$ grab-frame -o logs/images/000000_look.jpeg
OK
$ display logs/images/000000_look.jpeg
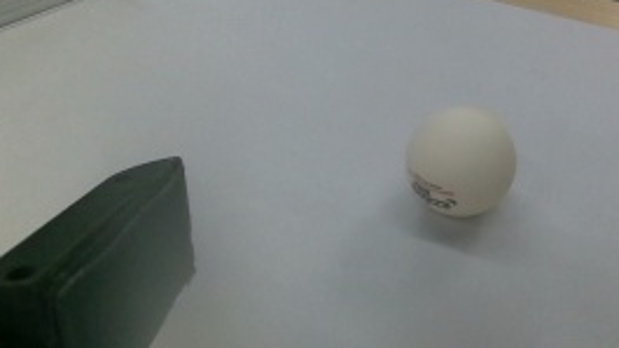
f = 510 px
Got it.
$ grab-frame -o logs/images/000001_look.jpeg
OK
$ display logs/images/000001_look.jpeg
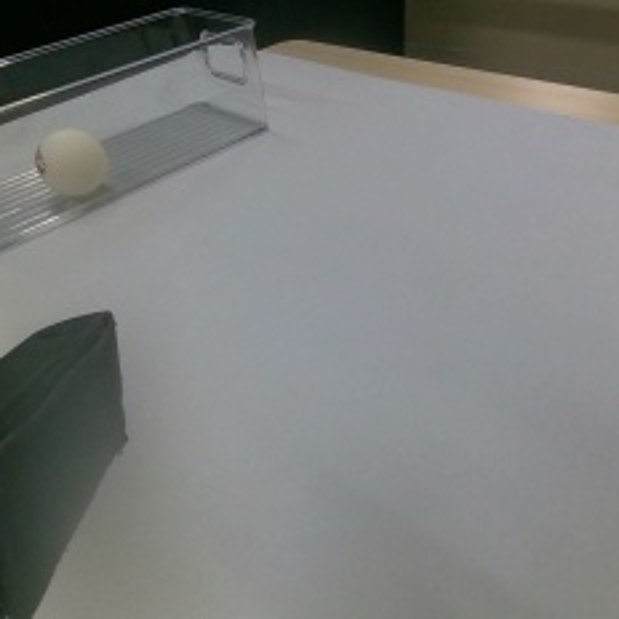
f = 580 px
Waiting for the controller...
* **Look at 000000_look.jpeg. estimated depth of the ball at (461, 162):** 17.2 centimetres
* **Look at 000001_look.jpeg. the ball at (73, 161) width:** 3.8 centimetres
